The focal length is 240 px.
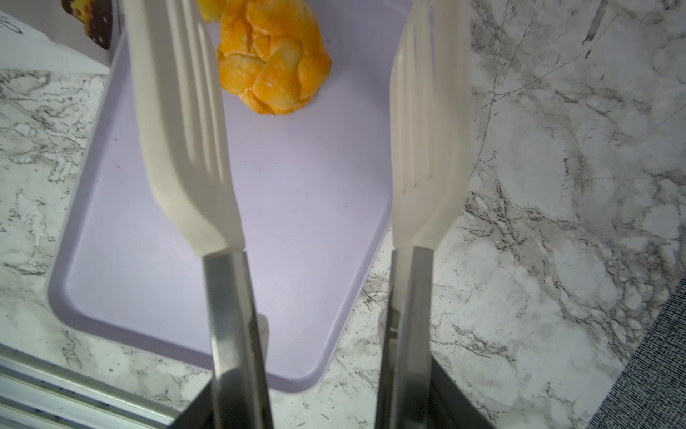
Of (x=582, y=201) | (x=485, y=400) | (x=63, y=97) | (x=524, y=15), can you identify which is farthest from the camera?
(x=485, y=400)

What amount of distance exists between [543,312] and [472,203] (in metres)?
0.163

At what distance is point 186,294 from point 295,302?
107mm

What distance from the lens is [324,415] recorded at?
0.899 ft

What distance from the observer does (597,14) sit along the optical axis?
0.250 metres

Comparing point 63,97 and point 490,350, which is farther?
point 490,350

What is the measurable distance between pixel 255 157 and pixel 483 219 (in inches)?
9.80

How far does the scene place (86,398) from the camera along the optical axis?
0.793 ft

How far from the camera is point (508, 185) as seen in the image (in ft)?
0.864

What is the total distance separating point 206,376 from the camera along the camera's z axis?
0.828 ft

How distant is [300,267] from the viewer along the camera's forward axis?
9.58 inches

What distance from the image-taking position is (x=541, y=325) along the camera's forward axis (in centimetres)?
29.2

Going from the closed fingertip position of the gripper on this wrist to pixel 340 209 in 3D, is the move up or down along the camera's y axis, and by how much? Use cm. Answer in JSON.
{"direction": "up", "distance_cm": 4.7}

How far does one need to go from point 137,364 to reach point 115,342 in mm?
37

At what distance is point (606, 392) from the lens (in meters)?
0.317

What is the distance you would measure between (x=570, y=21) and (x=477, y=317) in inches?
12.29

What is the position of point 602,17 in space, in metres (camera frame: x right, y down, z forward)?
(0.282, -0.184, 0.251)

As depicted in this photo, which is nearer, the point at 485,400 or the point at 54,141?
the point at 54,141

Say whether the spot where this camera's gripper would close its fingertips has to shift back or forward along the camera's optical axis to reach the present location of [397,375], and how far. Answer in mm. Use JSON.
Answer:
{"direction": "back", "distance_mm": 32}

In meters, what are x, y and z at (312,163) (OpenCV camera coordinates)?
(-0.020, -0.038, 0.230)

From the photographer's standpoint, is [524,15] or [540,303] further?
[540,303]

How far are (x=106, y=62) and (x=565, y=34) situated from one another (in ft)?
1.418

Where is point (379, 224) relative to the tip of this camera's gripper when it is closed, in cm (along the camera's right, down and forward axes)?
(4.8, -3.3, 15.1)

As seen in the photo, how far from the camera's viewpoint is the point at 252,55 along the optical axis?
180mm

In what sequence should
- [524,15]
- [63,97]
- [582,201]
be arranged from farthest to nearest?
[582,201] > [524,15] > [63,97]

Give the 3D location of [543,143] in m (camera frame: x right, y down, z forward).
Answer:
(0.231, -0.063, 0.262)

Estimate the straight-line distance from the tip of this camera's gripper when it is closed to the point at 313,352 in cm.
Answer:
19.1
